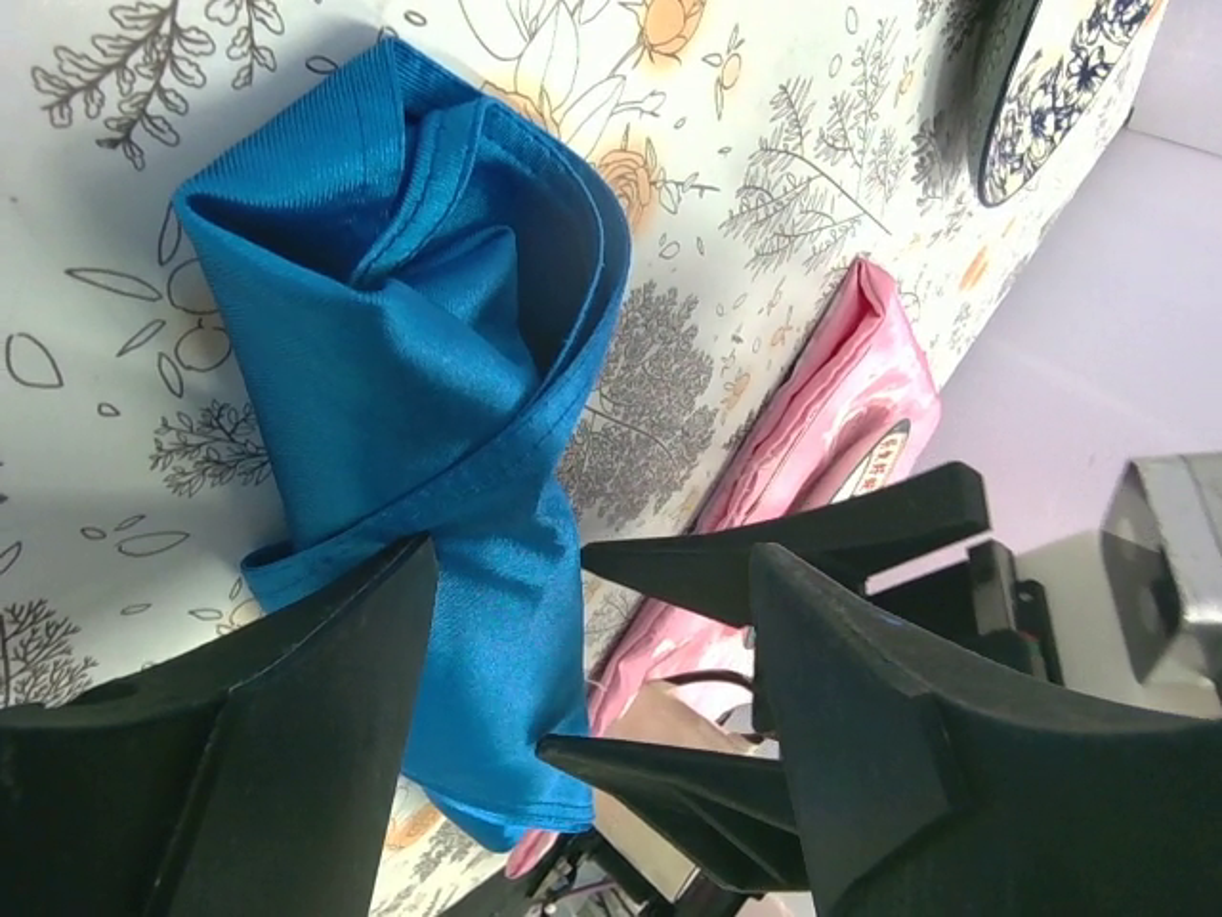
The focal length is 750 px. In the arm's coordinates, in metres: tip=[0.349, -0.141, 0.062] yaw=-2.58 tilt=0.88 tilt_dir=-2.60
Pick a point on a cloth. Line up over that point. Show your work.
Cloth: at (413, 258)
Where the gripper would land: (535, 517)
Gap right in the image: about -0.001 m
Gap up in the image: about 0.055 m
Image right, in the arm's axes = (cos(yaw), sin(yaw)) = (cos(-2.58), sin(-2.58)) = (-0.846, -0.533)
Image up, in the arm's axes = (-sin(yaw), cos(yaw)) = (0.533, -0.846)
Move = gap right * image right + gap up * image up = -0.001 * (-0.846, -0.533) + 0.055 * (0.533, -0.846) = (0.030, -0.046) m
Goal = tip + move = (0.349, -0.141) + (0.030, -0.046) = (0.379, -0.187) m
Length of the move = sqrt(0.030^2 + (-0.046)^2) = 0.055 m
Lined up already (within 0.02 m)? 0.055 >= 0.02, so no
